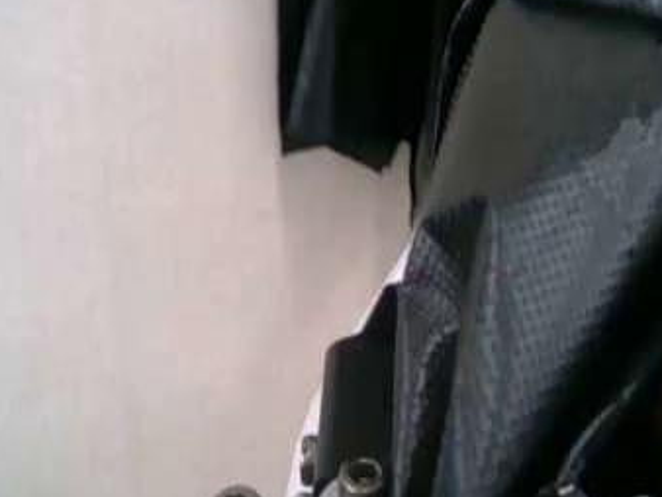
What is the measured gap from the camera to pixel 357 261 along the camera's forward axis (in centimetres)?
40.1

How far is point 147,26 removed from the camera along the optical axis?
1.104ft

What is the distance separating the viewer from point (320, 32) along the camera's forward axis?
32.3 centimetres

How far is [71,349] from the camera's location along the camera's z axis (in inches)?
14.88

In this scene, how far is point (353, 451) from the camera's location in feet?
0.337

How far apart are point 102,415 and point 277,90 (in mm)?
185

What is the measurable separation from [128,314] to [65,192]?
0.063m

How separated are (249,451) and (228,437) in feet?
0.056

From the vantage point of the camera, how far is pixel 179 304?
0.384m

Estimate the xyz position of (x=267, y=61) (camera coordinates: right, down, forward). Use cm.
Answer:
(-3.3, -7.5, 35.4)

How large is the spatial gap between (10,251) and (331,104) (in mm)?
185

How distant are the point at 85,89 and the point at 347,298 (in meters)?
0.175

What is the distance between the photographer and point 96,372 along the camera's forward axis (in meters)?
0.385

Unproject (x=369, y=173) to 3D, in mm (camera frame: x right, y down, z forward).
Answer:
(24, -33, 387)

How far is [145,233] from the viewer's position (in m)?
0.368

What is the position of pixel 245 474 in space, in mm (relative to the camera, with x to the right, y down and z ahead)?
(-57, 116, 428)

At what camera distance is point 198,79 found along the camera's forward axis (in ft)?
1.143

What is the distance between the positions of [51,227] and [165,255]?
6.1cm
